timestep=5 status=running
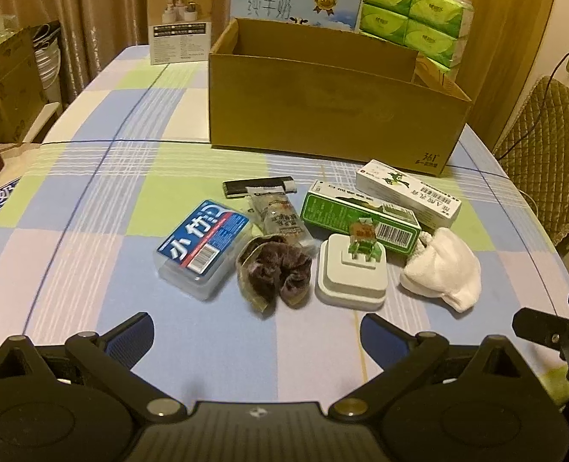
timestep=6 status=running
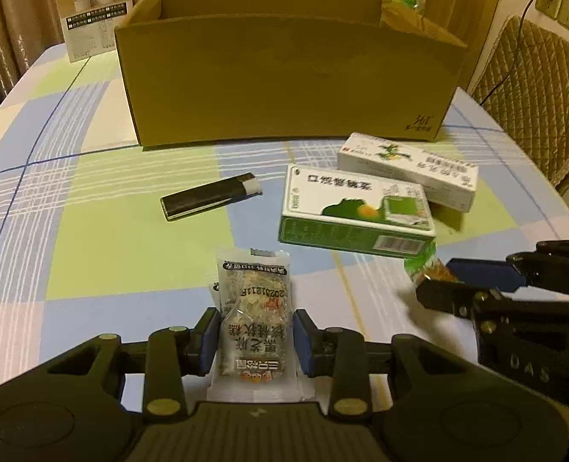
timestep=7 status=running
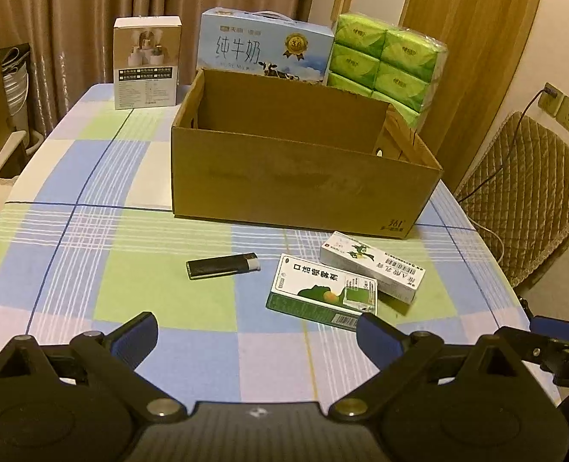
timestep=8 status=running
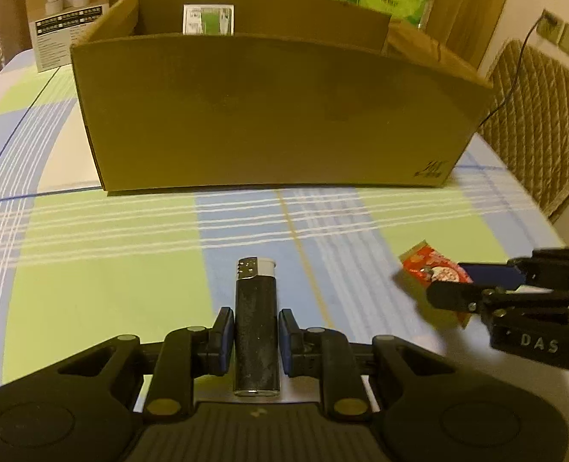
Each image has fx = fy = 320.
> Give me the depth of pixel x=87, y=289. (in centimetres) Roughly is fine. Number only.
18
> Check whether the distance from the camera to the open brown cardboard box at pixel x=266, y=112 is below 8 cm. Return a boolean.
false
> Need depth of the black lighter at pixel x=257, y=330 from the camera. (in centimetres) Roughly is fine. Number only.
14
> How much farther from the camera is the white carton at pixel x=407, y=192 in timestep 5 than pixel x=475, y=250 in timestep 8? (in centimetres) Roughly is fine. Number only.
6
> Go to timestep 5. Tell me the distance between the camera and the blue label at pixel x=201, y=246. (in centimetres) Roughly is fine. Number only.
25
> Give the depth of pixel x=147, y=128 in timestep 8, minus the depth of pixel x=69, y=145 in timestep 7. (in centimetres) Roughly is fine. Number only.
-25
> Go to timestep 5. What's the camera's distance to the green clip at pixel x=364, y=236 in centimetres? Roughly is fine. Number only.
27
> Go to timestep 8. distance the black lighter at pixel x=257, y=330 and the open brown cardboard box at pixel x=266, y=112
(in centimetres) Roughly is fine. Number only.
14
